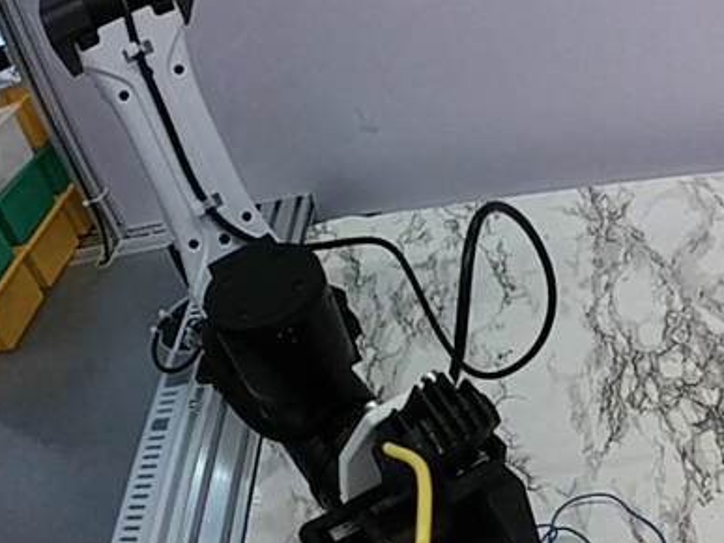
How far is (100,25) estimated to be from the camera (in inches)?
12.91

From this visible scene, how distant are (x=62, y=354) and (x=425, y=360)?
1.453ft

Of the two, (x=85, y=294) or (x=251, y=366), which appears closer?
(x=251, y=366)

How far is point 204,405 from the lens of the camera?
0.61m

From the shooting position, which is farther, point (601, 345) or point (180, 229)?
point (601, 345)

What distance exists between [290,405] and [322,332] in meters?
0.04

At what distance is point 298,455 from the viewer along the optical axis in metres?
0.32

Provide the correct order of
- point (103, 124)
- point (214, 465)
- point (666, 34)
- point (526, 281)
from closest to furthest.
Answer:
point (214, 465), point (526, 281), point (666, 34), point (103, 124)

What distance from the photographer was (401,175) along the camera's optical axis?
83.5cm

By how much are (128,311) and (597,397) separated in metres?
0.55

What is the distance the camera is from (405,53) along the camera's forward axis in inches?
28.81

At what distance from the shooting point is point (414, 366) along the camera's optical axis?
1.918ft

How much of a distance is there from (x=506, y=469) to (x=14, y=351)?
0.71 metres

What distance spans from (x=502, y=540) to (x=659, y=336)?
1.181ft

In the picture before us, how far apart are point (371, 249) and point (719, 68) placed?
48.9cm

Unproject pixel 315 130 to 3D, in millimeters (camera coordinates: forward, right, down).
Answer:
(806, -60, -179)

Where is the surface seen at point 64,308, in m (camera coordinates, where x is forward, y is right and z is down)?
(0.797, -0.396, 0.046)

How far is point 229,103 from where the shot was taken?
2.593 ft

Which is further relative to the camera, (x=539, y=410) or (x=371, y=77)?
(x=371, y=77)

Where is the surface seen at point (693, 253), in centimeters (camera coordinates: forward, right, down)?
(60.9, 34.2, -2.0)

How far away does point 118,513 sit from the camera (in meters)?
0.53

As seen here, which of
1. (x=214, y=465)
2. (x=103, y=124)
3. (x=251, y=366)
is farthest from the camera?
(x=103, y=124)

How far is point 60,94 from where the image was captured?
77.6 centimetres
